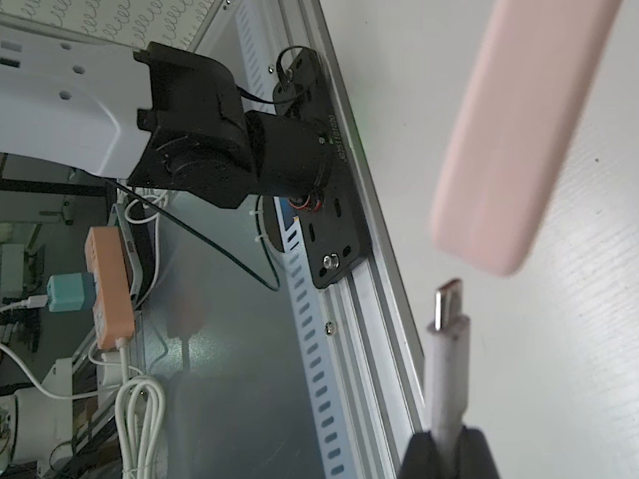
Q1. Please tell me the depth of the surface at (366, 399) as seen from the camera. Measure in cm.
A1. 38.3

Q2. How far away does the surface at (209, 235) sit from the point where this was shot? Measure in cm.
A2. 63.6

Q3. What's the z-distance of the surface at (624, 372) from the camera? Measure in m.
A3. 0.217

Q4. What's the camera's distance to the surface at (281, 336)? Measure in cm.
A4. 49.0

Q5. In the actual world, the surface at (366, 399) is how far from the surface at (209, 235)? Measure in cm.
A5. 32.2

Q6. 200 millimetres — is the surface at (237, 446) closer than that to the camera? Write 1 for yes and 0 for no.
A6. 0

